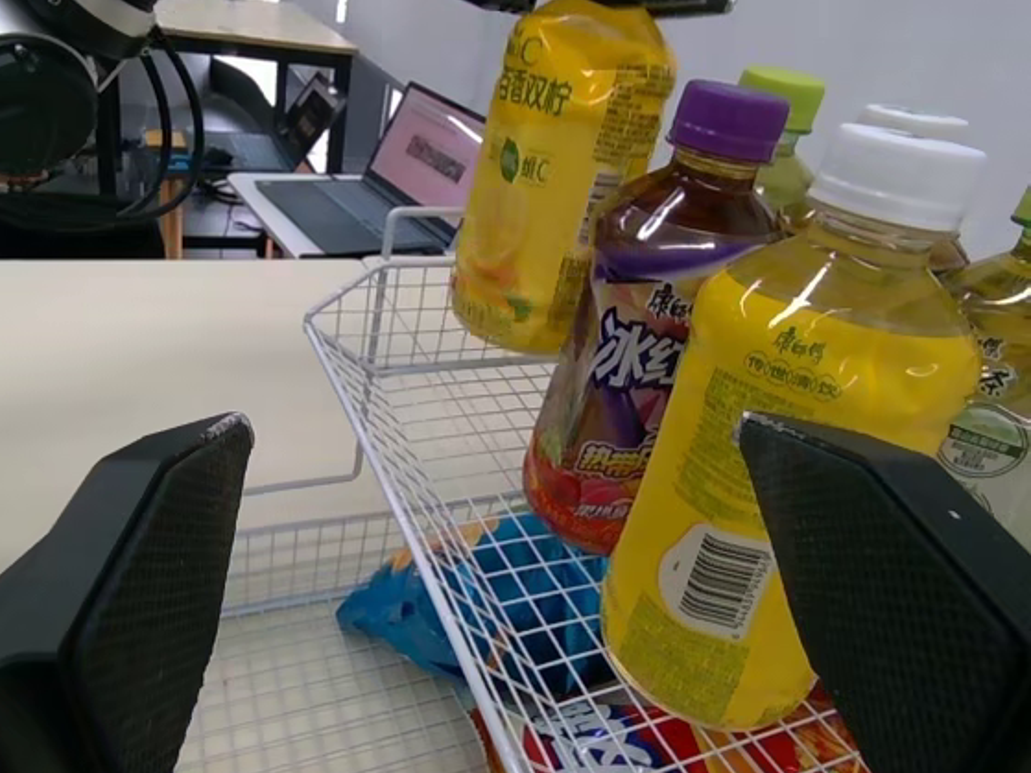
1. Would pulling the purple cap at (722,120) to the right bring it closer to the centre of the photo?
no
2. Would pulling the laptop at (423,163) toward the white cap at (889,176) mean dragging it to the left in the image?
no
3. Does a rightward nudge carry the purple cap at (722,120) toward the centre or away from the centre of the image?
away from the centre
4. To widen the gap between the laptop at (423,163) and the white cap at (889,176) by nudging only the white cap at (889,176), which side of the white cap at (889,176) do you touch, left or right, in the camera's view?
left
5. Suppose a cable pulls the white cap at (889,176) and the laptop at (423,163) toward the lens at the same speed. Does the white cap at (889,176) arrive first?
yes
